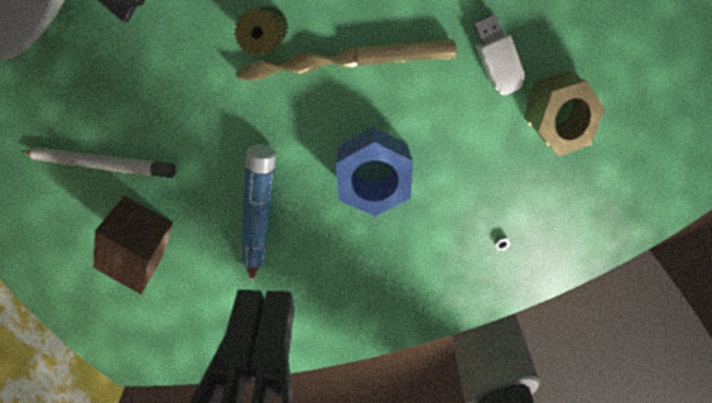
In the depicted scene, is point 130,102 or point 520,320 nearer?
point 130,102

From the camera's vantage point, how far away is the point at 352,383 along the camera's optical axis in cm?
181.4

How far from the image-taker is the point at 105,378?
15.64 inches

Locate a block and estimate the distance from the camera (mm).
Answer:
[130, 244], 189 mm

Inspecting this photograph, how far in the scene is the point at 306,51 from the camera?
0.163 metres

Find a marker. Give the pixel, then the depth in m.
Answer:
(256,206), 0.196 m

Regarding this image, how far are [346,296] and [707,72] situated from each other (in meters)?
0.326

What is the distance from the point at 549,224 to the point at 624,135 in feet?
0.267

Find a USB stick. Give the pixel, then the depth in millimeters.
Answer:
(499, 56), 154 millimeters

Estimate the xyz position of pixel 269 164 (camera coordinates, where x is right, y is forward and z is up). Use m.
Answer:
(-0.046, 0.184, 0.019)

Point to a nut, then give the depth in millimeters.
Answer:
(379, 190), 197 millimeters

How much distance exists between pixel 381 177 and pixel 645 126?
0.187 m

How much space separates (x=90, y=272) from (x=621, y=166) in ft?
1.457

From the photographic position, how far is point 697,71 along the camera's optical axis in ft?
0.510

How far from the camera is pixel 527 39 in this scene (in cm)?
15.7

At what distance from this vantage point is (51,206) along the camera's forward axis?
0.219 metres

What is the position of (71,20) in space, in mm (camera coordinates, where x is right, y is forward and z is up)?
(-169, 142, 104)

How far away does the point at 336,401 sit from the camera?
196.2 cm

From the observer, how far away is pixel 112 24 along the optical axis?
14.7 cm

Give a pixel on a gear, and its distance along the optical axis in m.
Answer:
(269,30), 0.137 m

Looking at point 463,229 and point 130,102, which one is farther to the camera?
point 463,229
